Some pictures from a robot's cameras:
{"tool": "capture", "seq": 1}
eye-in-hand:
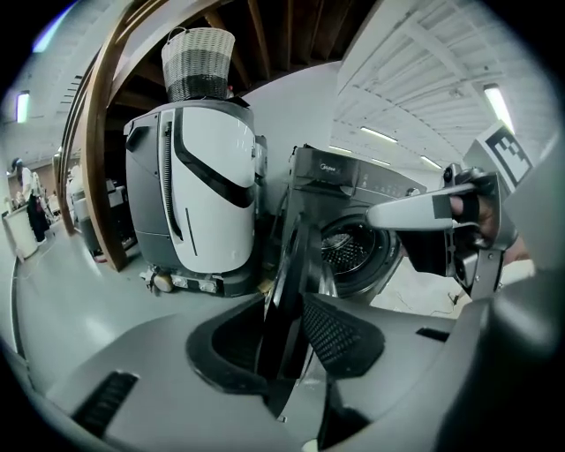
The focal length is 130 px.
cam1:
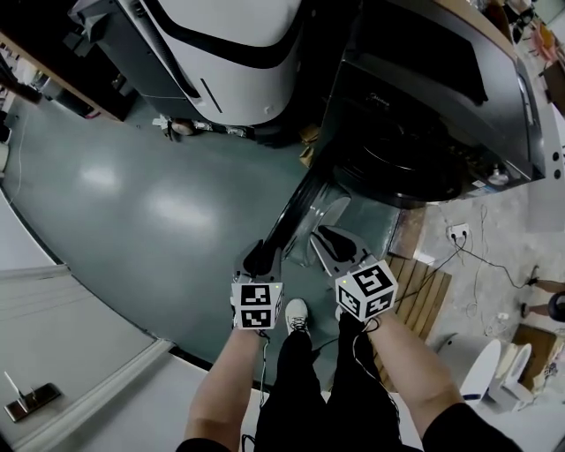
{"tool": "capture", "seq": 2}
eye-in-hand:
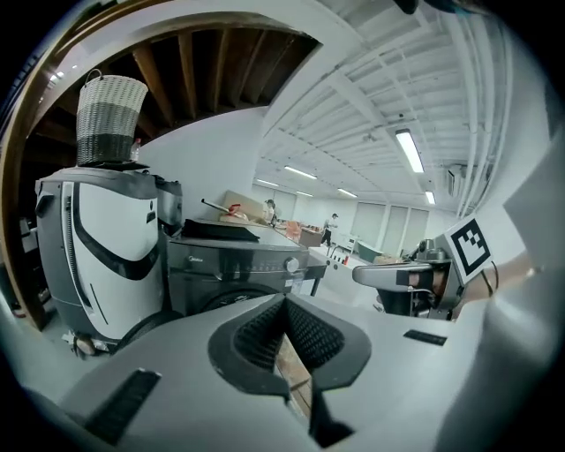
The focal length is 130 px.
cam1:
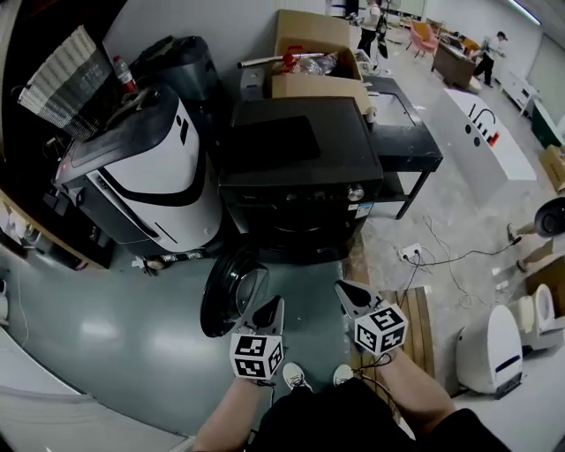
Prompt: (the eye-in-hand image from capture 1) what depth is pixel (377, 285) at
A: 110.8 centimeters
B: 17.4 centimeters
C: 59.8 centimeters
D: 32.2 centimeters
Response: C

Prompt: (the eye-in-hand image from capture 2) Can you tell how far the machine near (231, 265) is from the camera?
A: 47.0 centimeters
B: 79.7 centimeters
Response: A

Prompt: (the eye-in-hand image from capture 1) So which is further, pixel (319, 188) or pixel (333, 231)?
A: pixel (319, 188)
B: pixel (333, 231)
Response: B

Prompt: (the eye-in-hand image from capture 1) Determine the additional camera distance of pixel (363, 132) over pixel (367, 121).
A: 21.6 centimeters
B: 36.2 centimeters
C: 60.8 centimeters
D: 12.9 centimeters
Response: C

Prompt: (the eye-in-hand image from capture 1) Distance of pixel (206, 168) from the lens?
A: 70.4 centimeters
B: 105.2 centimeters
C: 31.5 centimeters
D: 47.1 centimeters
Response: D

